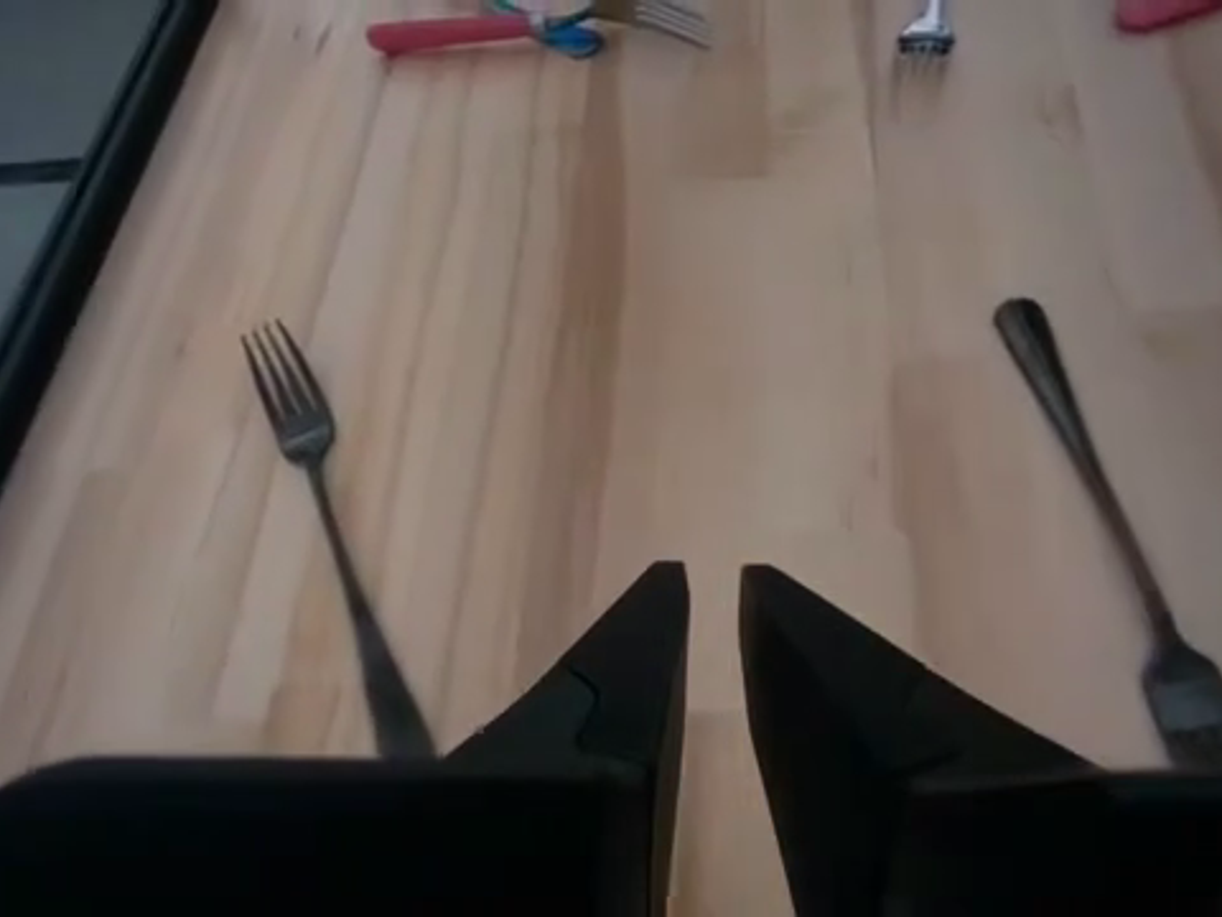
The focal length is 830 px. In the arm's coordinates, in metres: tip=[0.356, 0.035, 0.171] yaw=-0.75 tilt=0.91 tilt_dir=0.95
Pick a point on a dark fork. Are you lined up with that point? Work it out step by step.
Dark fork: at (1210, 737)
Spot straight below the gripper: (779, 820)
Error right in the image ≈ 0.132 m
Error up in the image ≈ 0.019 m
Image right, in the arm's axes = (cos(yaw), sin(yaw)) = (cos(-0.75), sin(-0.75)) = (0.732, -0.682)
Image up, in the arm's axes = (-sin(yaw), cos(yaw)) = (0.682, 0.732)
Move = error right × image right + error up × image up = 0.132 × (0.732, -0.682) + 0.019 × (0.682, 0.732) = (0.110, -0.076) m
New position = tip + move = (0.356, 0.035) + (0.110, -0.076) = (0.466, -0.041) m
Length of the move = √(0.110² + (-0.076)²) = 0.134 m
Lined up (within 0.02 m)? 0.134 ≥ 0.02, so no
